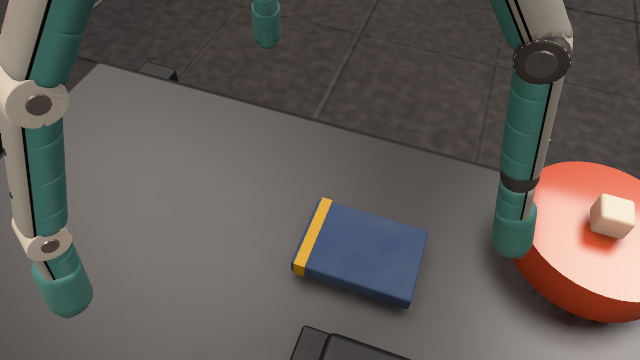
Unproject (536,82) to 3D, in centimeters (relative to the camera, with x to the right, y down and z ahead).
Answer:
(5.9, -2.7, 13.6)

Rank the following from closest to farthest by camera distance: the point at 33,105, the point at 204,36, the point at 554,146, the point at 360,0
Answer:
the point at 33,105
the point at 554,146
the point at 204,36
the point at 360,0

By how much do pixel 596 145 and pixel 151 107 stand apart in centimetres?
170.8

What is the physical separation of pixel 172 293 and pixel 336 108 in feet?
4.844

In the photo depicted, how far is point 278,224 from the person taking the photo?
577 millimetres

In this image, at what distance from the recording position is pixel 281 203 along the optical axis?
0.596 metres

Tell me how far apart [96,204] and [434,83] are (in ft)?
5.519

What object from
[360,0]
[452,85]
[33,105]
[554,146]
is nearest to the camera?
[33,105]

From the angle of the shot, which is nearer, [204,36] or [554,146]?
[554,146]

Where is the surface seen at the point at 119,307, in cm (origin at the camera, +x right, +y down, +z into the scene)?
(-20.3, 12.9, 50.6)

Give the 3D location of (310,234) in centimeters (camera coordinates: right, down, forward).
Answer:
(-1.0, 5.9, 54.5)

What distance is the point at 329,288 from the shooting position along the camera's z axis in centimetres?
52.8

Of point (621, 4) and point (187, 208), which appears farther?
point (621, 4)

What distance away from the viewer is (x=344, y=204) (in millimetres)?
599

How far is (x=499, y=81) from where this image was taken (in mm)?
2065

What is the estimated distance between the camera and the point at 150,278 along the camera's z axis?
528 millimetres

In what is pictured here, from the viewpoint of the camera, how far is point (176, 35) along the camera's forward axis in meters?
2.183

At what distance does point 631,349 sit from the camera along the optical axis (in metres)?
0.498

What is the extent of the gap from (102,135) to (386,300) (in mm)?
423

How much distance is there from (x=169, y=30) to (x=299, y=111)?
0.769m

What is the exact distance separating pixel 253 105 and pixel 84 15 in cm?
59.8

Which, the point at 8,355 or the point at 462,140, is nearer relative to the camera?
the point at 8,355

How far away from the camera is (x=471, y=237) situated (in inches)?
22.66
